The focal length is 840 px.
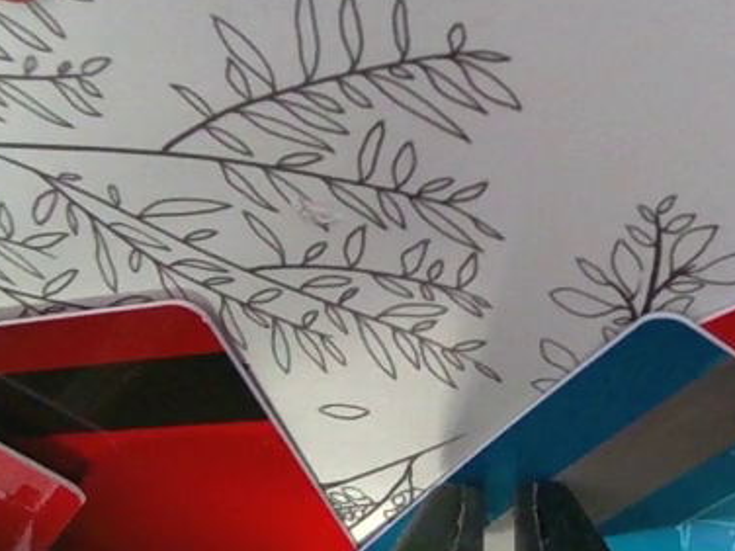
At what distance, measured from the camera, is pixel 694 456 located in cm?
8.2

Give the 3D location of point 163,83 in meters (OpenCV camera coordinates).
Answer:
(-0.017, -0.016, 0.073)

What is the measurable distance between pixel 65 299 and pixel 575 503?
0.058 meters

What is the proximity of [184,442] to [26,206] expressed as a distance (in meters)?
0.034

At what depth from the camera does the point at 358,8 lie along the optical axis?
6.3 centimetres

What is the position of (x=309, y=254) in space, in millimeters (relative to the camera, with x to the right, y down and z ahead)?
(-5, -2, 81)

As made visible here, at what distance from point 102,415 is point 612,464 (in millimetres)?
61

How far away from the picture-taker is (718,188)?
6.2 centimetres

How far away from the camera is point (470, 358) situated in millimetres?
83

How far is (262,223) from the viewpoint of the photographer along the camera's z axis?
0.261ft

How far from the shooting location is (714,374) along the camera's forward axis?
0.243ft

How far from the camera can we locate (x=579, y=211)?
6.8 centimetres

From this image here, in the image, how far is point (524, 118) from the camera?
64mm

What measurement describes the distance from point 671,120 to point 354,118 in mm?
25

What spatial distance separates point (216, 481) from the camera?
0.110 meters

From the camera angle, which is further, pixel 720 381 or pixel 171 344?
pixel 171 344

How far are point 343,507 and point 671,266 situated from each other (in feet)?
0.182

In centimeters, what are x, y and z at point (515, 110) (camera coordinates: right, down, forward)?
(1.2, -1.3, 6.4)

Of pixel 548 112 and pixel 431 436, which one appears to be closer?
pixel 548 112
